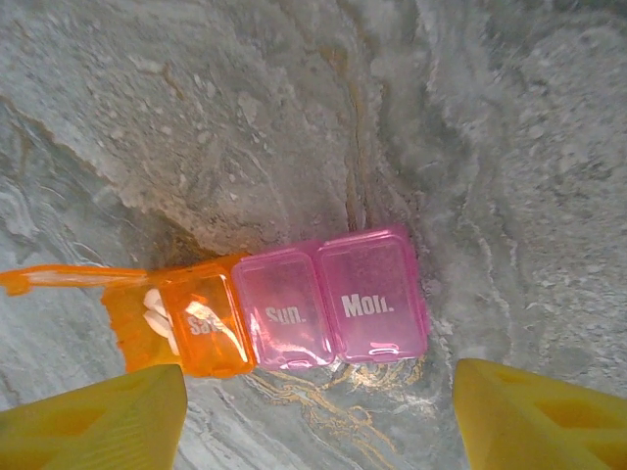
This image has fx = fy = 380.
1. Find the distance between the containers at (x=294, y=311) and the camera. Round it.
about 0.12 m
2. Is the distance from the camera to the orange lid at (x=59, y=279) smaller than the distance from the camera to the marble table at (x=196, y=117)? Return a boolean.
true
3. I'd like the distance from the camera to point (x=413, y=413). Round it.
about 0.14 m
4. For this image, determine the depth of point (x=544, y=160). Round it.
about 0.11 m
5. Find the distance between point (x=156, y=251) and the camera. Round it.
about 0.16 m
